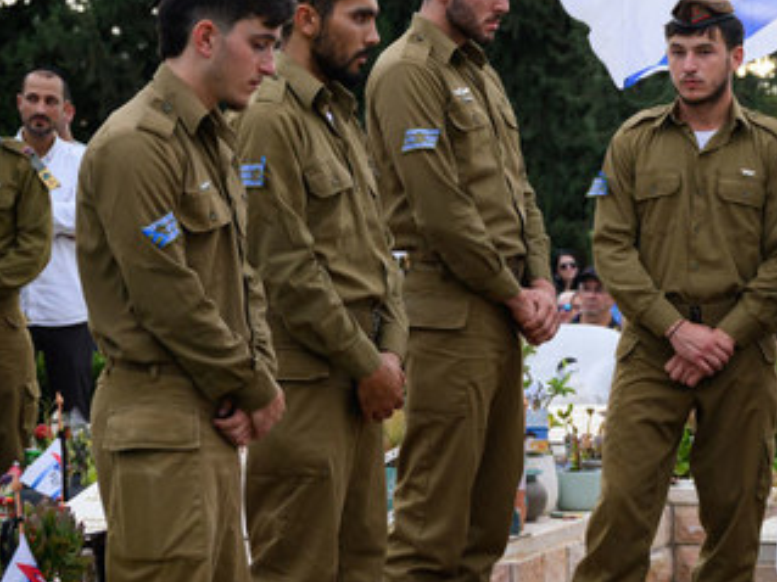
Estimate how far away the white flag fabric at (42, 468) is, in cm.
532.8
